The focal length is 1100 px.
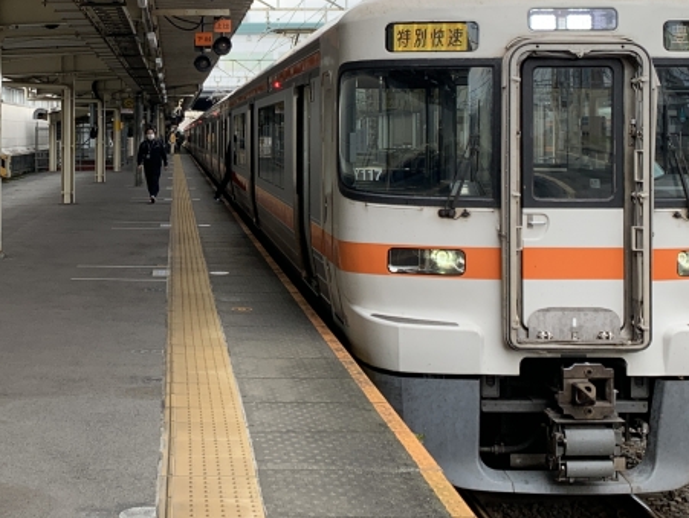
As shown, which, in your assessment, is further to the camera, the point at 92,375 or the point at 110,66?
the point at 110,66

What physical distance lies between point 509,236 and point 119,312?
455 cm

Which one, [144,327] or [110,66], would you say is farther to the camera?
[110,66]

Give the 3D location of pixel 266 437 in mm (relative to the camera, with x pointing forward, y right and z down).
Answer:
(5366, -376, 866)

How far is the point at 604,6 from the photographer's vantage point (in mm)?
5720

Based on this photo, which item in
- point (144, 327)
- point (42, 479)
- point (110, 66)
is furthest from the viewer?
point (110, 66)

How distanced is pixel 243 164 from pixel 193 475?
1147 cm

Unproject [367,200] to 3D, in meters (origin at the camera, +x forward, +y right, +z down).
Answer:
(6.04, 0.13, -0.32)

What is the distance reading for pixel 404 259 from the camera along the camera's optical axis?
5.93 m

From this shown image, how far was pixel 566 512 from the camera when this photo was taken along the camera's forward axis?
248 inches

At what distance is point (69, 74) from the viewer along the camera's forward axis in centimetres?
2226

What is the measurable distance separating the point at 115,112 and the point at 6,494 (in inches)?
1386

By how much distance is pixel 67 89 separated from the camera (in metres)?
22.6

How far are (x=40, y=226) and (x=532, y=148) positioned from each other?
12841 millimetres

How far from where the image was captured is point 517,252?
568 cm

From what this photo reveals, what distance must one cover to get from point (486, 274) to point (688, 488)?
240 centimetres

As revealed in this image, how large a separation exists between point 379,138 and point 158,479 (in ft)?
7.47

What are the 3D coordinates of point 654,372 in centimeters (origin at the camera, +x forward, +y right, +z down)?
(569, 162, 59)

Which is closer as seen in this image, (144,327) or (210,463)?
(210,463)

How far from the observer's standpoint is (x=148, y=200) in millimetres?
23300

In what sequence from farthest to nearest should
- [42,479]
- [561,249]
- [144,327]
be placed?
[144,327] → [561,249] → [42,479]

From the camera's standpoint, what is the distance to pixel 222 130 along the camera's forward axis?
2170cm

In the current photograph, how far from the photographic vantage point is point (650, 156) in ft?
18.5
